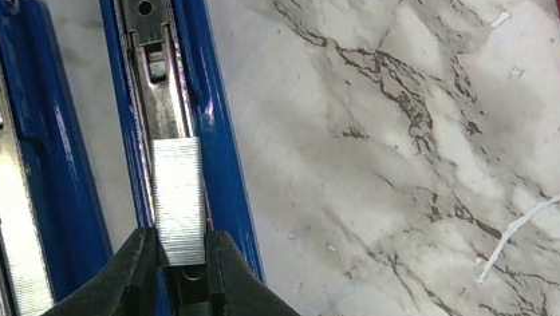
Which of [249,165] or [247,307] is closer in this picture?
[247,307]

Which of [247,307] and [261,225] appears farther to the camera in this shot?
[261,225]

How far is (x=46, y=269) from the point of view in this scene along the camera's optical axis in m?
0.151

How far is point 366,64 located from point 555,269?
0.086m

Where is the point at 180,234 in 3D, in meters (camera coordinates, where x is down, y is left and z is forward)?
(0.020, 0.026, 0.147)

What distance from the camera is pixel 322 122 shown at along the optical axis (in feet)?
0.611

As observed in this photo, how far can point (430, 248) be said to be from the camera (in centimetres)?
18.7

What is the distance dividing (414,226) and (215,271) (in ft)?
0.308

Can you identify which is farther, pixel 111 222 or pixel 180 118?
pixel 111 222

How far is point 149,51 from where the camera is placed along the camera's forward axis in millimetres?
158

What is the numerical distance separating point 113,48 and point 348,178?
0.271 feet

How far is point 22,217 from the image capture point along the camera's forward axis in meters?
0.152

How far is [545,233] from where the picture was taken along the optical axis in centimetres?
18.9

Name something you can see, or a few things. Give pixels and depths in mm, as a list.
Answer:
- blue metal stapler (64, 151): 173 mm

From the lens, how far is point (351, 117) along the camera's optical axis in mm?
187

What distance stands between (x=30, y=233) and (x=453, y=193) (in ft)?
0.417

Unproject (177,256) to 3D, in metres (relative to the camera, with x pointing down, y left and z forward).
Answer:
(0.025, 0.027, 0.147)

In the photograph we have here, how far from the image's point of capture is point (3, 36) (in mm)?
154
